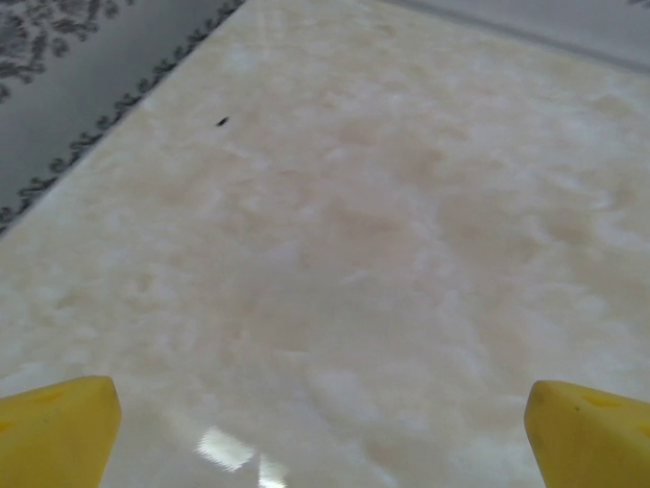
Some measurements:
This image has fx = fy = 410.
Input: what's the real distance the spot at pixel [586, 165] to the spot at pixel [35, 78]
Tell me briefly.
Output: ~42.3 centimetres
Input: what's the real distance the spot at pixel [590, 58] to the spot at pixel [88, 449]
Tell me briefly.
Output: ~48.6 centimetres
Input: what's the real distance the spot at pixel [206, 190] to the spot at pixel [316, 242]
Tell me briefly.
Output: ~9.4 centimetres
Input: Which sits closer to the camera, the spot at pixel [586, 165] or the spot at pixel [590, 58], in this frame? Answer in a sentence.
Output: The spot at pixel [586, 165] is in front.
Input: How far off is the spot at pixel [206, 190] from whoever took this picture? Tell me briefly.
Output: Close to 30.4 centimetres.
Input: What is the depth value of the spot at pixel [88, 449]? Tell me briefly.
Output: 8.2 centimetres.
